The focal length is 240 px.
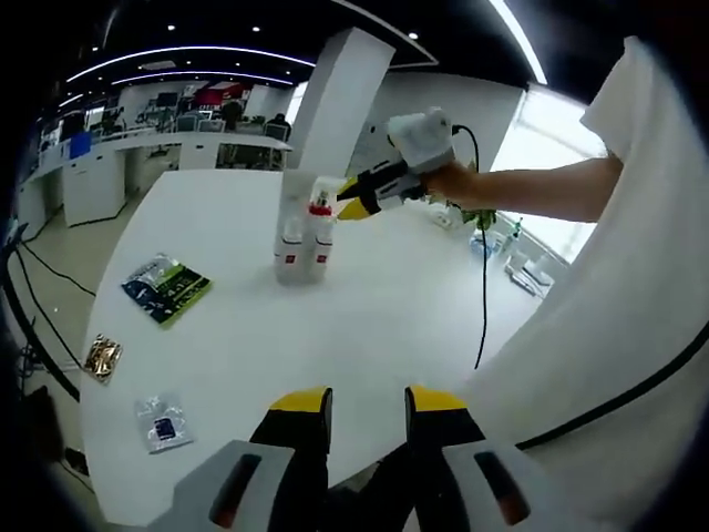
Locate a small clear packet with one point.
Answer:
(161, 422)

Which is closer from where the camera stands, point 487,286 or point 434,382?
point 434,382

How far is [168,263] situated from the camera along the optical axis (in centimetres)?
30.9

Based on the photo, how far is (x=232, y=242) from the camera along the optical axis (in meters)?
0.43

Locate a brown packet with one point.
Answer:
(101, 356)

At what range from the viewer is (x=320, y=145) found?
246.8 cm

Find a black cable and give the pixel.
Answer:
(484, 298)

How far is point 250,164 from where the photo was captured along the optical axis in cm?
277.1

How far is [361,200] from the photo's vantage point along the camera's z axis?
30.9cm

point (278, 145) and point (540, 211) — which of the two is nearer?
point (540, 211)

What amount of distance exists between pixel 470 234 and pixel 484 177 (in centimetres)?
104.3

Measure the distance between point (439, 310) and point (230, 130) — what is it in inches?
156.88

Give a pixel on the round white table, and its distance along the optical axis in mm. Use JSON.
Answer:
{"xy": [365, 321], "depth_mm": 384}

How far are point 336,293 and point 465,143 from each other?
9.091ft

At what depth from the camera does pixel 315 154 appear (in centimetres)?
250.7

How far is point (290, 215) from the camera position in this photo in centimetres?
36.0

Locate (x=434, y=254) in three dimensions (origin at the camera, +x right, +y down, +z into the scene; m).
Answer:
(0.235, -0.089, 0.765)

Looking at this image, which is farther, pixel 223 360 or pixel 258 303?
pixel 258 303

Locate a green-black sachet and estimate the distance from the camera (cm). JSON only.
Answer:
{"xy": [166, 286], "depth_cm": 27.2}

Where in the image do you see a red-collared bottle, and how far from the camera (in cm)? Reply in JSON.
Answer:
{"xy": [322, 228], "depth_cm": 37.8}

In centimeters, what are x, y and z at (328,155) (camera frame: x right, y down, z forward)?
(-46.0, -156.3, 261.2)

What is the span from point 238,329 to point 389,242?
52.0 cm

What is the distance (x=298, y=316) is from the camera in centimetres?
34.1
